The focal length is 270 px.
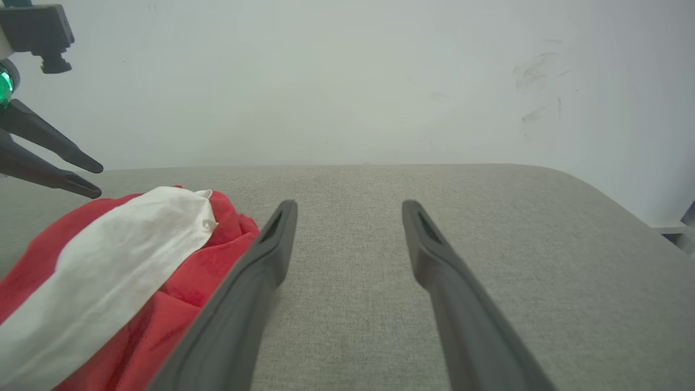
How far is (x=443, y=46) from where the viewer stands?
19.59 inches

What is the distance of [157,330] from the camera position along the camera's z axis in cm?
13.6

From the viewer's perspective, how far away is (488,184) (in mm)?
354

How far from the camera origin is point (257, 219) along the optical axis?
28.8 centimetres

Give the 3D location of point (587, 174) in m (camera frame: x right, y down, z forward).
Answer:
(0.577, -0.040, 0.611)

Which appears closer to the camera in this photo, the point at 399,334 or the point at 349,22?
the point at 399,334

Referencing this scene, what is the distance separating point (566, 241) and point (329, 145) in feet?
1.536

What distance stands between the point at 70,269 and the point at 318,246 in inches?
6.64

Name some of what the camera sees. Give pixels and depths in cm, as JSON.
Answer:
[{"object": "plain pale wall", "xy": [347, 81], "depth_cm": 54.1}]

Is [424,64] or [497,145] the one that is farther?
[497,145]

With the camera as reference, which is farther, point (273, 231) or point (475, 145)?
point (475, 145)

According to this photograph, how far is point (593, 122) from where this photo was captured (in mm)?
550

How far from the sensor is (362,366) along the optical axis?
16.6 cm

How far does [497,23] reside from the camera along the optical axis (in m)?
0.473

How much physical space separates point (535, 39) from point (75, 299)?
69.1 centimetres

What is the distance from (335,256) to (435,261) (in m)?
0.170

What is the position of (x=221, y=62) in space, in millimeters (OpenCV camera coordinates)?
(-252, -263, 535)

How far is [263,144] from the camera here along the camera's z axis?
2.046 feet
